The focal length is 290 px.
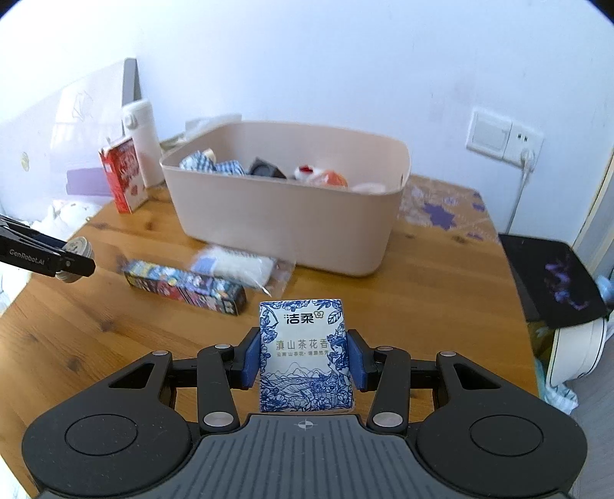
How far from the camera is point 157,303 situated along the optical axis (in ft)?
0.94

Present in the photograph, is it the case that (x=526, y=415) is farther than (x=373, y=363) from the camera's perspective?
No

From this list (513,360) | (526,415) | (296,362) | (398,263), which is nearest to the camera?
(526,415)

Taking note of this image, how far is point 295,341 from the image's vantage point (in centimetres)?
12.0

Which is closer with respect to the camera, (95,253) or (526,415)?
(526,415)

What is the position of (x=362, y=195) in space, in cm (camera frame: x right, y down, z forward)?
(4.5, -6.4, 24.5)

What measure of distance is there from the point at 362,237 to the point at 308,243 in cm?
5.6

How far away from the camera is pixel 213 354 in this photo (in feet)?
0.29

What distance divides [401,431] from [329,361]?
0.06 metres

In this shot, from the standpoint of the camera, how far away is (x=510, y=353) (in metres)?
0.25

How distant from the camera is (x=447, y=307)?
298mm

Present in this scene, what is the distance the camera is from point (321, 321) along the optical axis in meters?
0.12

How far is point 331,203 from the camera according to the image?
10.18 inches

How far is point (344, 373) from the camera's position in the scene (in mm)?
114

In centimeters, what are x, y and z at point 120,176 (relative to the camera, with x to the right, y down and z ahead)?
(-32.5, -15.6, 38.6)

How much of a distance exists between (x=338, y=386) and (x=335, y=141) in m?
0.38

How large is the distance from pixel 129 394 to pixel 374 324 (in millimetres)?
249

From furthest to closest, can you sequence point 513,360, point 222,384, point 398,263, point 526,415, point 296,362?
point 398,263
point 513,360
point 296,362
point 222,384
point 526,415

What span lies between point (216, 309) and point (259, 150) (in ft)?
0.88

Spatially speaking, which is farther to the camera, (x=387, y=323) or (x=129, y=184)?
(x=129, y=184)

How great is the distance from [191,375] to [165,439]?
39mm

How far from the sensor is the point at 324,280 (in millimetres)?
318

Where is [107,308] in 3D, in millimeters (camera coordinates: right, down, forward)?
(-246, 48, 276)
